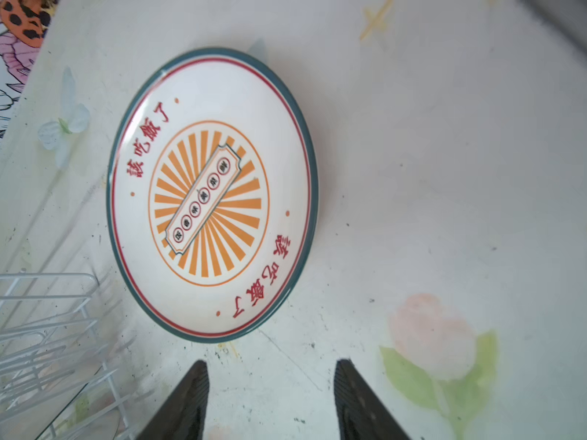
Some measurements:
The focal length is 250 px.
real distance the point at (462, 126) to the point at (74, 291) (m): 0.403
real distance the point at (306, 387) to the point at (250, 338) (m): 0.052
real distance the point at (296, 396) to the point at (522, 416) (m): 0.123
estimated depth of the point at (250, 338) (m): 0.185
